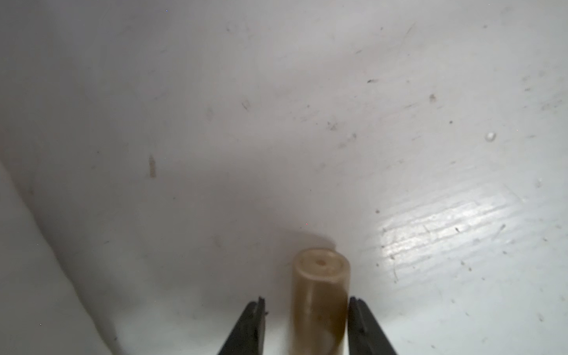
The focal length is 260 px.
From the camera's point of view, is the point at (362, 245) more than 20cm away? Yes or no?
No.
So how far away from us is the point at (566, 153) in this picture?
Somewhere near 8.2cm.
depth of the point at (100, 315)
Estimated at 12.1cm.
